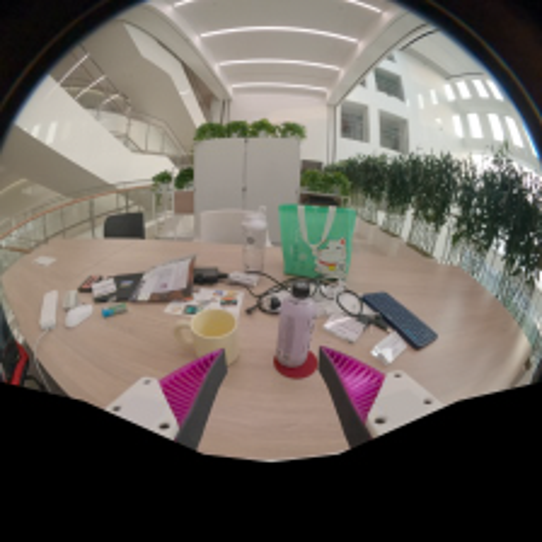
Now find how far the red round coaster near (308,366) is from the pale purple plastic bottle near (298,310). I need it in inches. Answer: Just about 5.7 inches.
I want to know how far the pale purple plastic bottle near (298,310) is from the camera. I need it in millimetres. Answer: I'd estimate 342 millimetres.
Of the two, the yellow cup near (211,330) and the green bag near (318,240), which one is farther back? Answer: It would be the green bag.
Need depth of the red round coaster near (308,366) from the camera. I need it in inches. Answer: Estimated at 15.6 inches.
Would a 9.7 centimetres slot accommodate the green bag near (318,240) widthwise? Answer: no
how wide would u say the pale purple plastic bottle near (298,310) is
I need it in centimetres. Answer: I'd put it at 5.9 centimetres.
